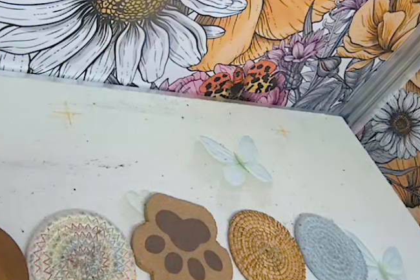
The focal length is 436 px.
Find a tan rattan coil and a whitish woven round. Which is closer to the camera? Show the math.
Tan rattan coil: pixel (267, 254), depth ≈ 52.2 cm
Whitish woven round: pixel (81, 270), depth ≈ 39.8 cm
Compare the depths: 39.8 < 52.2
Closer: whitish woven round
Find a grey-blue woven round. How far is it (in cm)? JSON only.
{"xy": [330, 254], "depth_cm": 57.4}
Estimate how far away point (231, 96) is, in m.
0.760
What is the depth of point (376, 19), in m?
0.747
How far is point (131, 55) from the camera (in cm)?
61.5
